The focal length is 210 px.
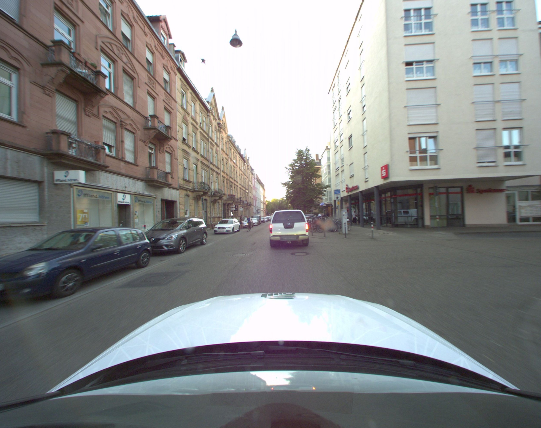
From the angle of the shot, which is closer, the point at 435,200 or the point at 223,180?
the point at 435,200

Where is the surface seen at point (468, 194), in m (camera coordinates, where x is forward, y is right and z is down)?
(14.80, 14.29, -1.43)

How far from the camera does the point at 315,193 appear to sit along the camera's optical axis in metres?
33.8

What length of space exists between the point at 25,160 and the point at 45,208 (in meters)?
1.84

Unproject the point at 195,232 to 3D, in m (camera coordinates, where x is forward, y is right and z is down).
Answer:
(11.08, -3.93, 0.96)

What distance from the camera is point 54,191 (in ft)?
29.0

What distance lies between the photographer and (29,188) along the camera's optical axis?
8.20 metres

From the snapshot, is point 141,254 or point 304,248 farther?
point 304,248

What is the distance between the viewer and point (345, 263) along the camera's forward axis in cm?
628

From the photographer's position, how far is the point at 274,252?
8.68 metres

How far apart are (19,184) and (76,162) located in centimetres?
194

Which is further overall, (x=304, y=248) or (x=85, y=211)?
(x=85, y=211)

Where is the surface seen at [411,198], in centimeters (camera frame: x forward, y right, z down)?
(1559, 1068, -116)

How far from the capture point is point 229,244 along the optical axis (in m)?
12.1

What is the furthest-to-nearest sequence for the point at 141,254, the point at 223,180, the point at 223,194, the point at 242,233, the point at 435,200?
the point at 223,180 → the point at 223,194 → the point at 242,233 → the point at 435,200 → the point at 141,254

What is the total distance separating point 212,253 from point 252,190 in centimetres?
5911

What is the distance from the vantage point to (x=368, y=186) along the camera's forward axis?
16.5 m

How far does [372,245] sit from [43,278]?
1070cm

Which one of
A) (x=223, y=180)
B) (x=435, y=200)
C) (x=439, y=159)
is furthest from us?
(x=223, y=180)

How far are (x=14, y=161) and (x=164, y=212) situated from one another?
10015mm

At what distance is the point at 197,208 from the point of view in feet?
77.9

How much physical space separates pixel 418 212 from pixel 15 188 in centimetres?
2129

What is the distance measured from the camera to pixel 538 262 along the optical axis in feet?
18.2
